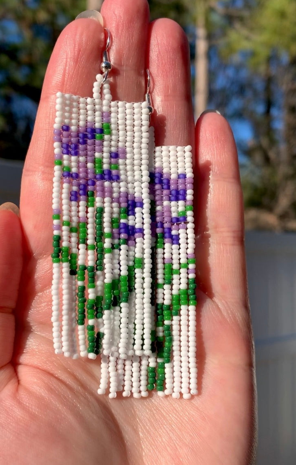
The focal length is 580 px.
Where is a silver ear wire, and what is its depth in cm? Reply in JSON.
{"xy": [105, 58], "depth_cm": 17.6}
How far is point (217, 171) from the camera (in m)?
0.185
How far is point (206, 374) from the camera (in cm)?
17.5
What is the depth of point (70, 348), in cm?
16.5
